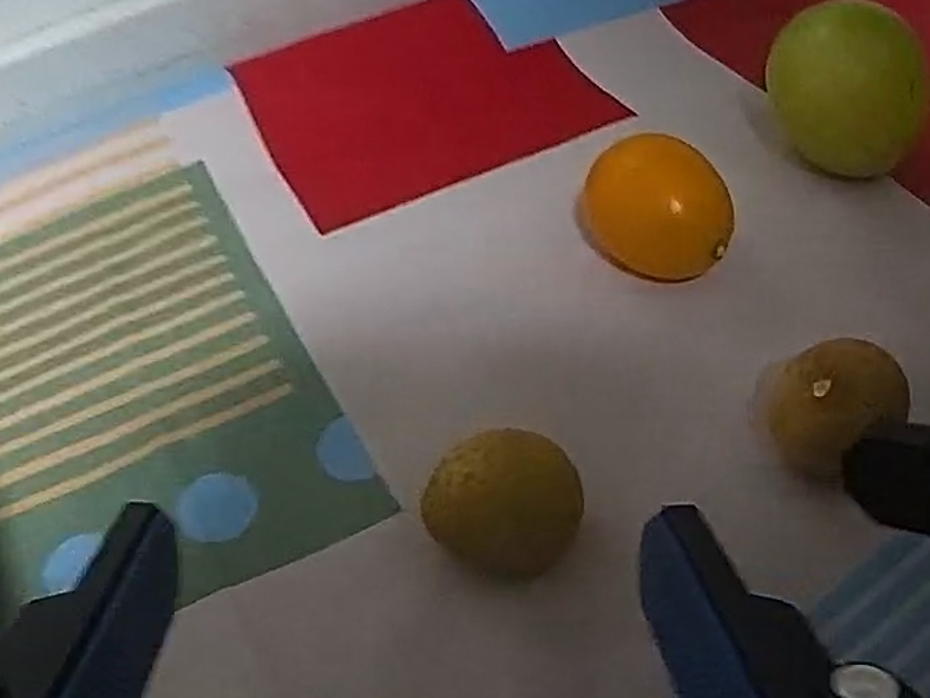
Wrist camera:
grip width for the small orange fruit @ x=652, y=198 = 3.6 centimetres
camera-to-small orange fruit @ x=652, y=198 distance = 18.5 centimetres
